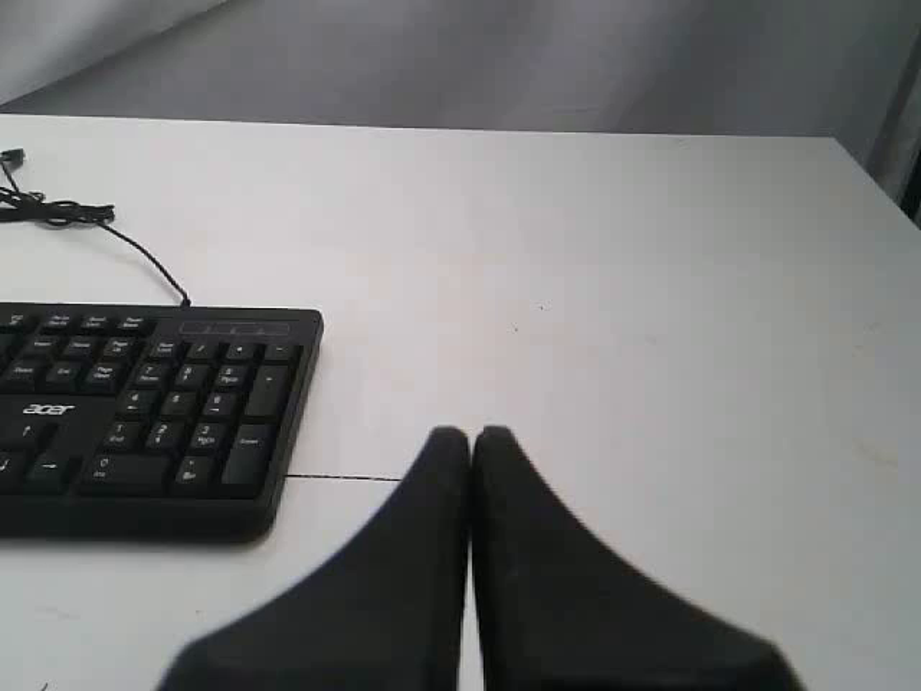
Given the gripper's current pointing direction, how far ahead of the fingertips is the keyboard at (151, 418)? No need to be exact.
I'd say 19 cm.
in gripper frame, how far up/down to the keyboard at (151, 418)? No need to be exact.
Move the gripper 8 cm down.
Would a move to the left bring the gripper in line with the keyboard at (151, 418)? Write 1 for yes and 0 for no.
1
